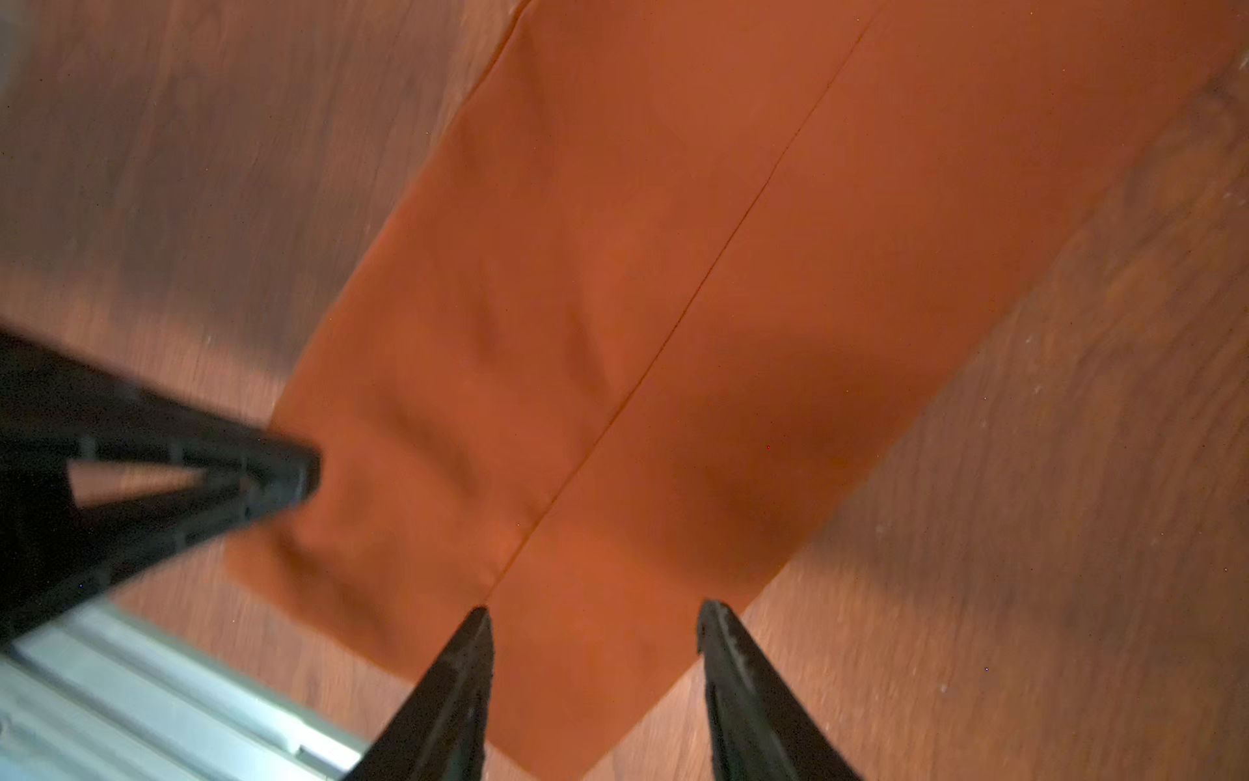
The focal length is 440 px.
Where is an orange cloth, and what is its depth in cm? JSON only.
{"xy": [722, 223], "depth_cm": 18.3}
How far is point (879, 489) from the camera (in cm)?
17.2
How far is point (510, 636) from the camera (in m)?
0.186
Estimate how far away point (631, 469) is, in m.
0.181
